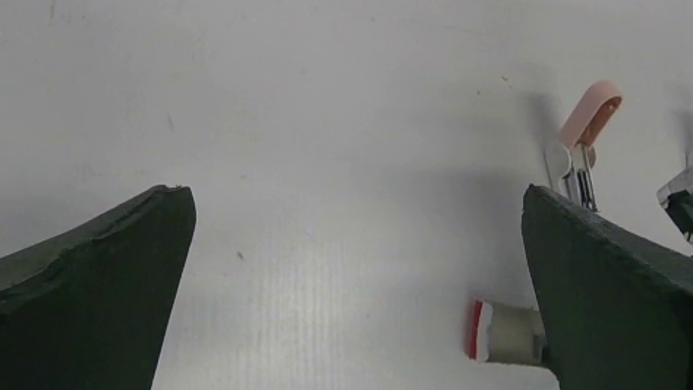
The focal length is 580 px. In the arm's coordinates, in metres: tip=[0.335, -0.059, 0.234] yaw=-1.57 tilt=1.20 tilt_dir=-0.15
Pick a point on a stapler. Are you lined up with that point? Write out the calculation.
Stapler: pixel (583, 142)
Where the gripper would land, going straight down: (229, 253)
Error right in the picture ≈ 0.244 m
Error up in the picture ≈ 0.085 m
Picture right, in the arm's axes = (cos(yaw), sin(yaw)) = (cos(-1.57), sin(-1.57)) = (0.001, -1.000)
Picture up, in the arm's axes = (-sin(yaw), cos(yaw)) = (1.000, 0.001)
Move = error right × picture right + error up × picture up = 0.244 × (0.001, -1.000) + 0.085 × (1.000, 0.001) = (0.085, -0.244) m
Target = tip + move = (0.335, -0.059) + (0.085, -0.244) = (0.420, -0.303) m
Distance to move = √(0.085² + (-0.244)²) = 0.258 m
Lined up (within 0.02 m)? 0.258 ≥ 0.02, so no
